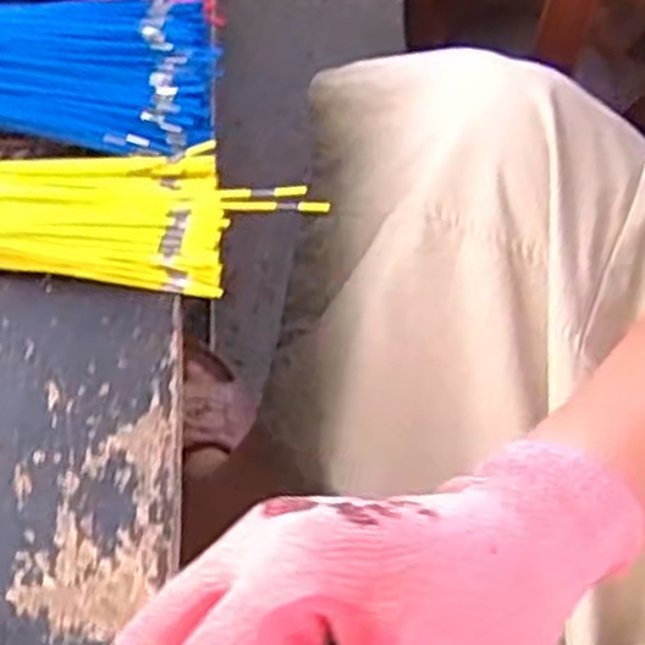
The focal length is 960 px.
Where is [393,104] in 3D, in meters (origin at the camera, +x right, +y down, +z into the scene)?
(0.043, -0.133, 0.585)

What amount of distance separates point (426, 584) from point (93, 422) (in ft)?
0.763

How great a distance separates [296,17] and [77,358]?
0.906 meters

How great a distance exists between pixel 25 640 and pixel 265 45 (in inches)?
37.91

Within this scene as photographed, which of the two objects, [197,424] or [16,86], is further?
[197,424]

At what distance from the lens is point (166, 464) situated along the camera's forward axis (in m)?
0.418

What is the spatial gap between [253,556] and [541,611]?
0.247ft

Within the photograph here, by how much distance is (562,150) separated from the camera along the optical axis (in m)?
0.511

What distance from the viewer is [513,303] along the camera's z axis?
51.4cm

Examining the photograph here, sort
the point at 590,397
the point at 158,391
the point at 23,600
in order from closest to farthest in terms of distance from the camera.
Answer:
the point at 590,397
the point at 23,600
the point at 158,391

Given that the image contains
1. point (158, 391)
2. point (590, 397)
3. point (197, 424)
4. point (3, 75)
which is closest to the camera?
point (590, 397)

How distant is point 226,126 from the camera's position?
48.09 inches

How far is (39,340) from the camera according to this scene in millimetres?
444

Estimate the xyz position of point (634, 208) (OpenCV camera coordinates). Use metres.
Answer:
(0.162, -0.060, 0.505)

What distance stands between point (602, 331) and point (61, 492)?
269mm

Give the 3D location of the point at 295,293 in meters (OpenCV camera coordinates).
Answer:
(-0.019, -0.020, 0.645)

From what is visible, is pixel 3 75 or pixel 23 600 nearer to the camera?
pixel 23 600

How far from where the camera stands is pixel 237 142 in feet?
4.030

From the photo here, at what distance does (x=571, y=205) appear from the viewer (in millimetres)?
501

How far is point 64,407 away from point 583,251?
10.50 inches

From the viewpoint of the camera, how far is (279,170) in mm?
1240

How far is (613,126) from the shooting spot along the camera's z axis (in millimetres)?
526

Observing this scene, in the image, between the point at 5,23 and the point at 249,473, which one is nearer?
the point at 5,23
